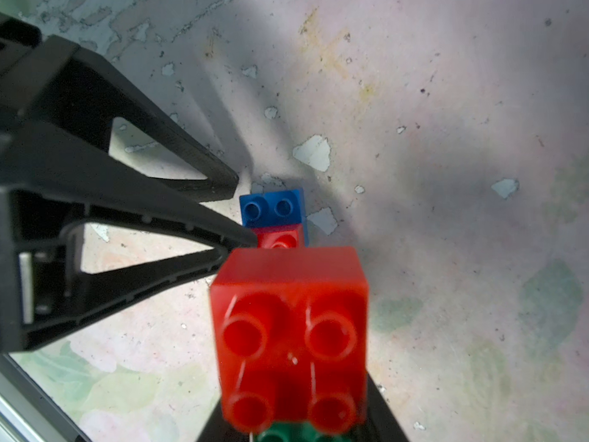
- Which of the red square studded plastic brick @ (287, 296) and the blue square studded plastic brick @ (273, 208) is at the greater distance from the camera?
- the blue square studded plastic brick
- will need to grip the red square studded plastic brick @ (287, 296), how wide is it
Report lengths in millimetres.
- 32 millimetres
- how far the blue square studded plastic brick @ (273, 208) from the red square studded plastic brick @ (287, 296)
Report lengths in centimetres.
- 8.1 centimetres
